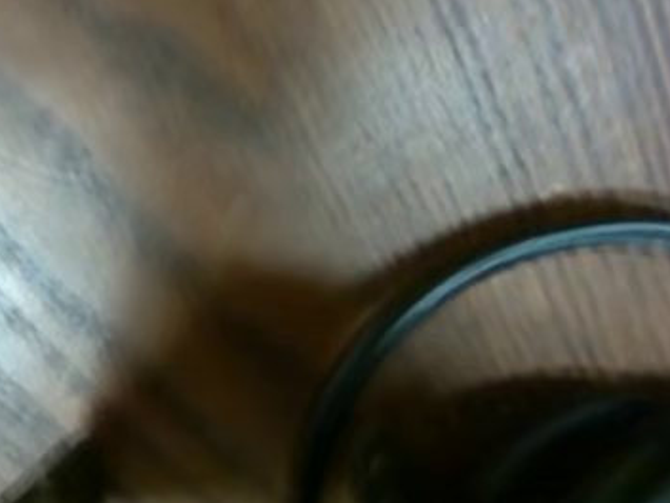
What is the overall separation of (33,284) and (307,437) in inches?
1.85

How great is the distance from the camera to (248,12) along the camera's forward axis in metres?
0.074

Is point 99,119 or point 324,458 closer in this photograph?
point 99,119

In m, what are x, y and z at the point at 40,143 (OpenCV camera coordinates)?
(-0.038, -0.014, 0.076)

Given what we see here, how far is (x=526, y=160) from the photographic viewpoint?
8.6 centimetres

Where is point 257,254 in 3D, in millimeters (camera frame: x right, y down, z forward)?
(-11, 0, 85)

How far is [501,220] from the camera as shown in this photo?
8.8 cm

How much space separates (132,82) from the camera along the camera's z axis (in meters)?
0.075

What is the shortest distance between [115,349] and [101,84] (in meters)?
0.038

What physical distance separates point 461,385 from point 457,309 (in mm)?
13

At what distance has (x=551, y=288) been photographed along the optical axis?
3.66 inches

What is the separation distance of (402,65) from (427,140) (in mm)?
10

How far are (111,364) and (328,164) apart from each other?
4.3 cm

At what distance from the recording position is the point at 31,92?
0.241 ft

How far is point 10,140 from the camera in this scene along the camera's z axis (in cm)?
7.5

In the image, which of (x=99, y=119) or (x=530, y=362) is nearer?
(x=99, y=119)

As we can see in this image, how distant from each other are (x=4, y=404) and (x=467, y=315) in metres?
0.070

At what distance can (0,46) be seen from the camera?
2.80 inches

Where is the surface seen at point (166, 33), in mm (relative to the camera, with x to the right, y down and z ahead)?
(-21, -27, 74)

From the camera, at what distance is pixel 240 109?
78 millimetres
